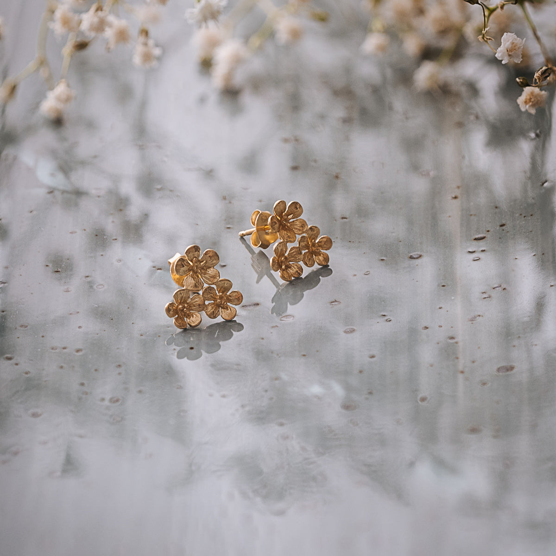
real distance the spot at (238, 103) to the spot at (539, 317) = 3in
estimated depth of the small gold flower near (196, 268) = 5in
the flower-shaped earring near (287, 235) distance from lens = 5in
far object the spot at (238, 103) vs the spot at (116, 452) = the spot at (238, 103)
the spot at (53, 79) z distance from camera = 6in
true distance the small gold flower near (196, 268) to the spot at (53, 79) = 2in
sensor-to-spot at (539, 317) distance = 5in
